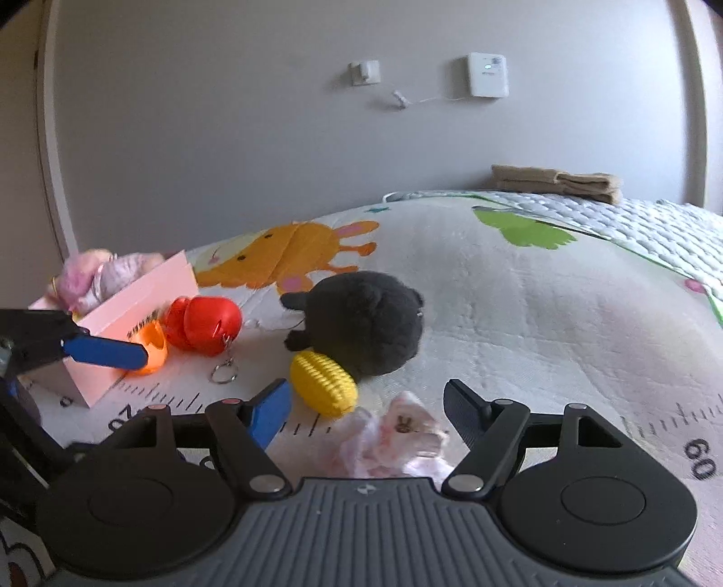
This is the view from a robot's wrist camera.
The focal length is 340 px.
Before I do anything, I need to know how wide the yellow ribbed plastic corn toy is.
A) 24.2 centimeters B) 12.4 centimeters C) 6.3 centimeters D) 3.2 centimeters
-> D) 3.2 centimeters
Give me the depth of the cartoon-printed play mat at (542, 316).
A) 13.2 centimeters B) 25.2 centimeters
-> B) 25.2 centimeters
Quick one: the red plastic duck keychain or the black plush ball animal, which is farther out from the camera?
A) the black plush ball animal B) the red plastic duck keychain
-> B) the red plastic duck keychain
Please tell me the depth of the pink cardboard box as seen from the camera.
A) 13.9 centimeters B) 100.3 centimeters C) 26.8 centimeters D) 51.9 centimeters
-> C) 26.8 centimeters
